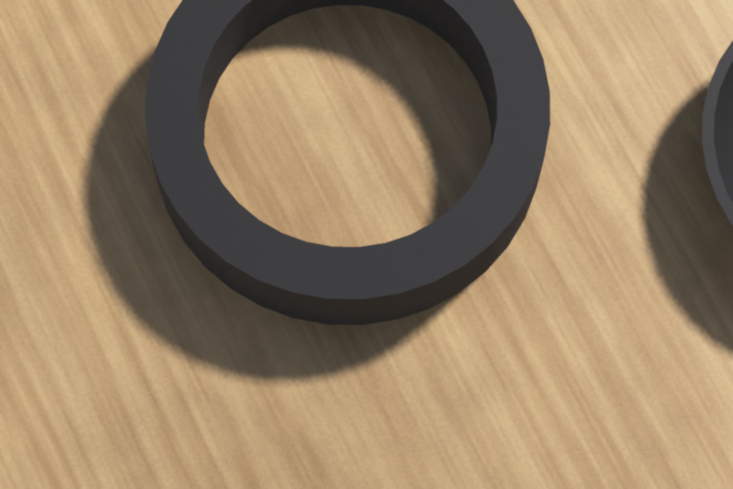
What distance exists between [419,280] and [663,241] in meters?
0.07

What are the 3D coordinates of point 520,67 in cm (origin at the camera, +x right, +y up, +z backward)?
(3.9, 4.5, -56.7)

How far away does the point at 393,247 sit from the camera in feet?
1.81

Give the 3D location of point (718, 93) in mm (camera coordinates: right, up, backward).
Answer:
(90, 39, -568)

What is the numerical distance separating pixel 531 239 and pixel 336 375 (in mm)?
63

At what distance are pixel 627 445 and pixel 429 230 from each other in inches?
2.94

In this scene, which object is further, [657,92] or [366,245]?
[657,92]

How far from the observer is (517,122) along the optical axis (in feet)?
1.85

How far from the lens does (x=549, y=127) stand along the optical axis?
56.2 cm

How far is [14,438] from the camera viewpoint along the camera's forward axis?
22.09 inches

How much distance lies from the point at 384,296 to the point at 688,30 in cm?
11.8

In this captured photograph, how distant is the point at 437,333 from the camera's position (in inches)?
22.46

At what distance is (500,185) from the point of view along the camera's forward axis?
0.56m

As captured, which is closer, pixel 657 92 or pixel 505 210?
pixel 505 210

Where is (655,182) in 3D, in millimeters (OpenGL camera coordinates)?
(76, 16, -584)

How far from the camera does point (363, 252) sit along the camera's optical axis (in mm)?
552

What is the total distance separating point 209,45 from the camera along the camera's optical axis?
56.8 cm

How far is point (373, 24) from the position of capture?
1.956 feet

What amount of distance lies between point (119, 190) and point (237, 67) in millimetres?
46

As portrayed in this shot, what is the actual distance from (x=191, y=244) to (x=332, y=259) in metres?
0.04
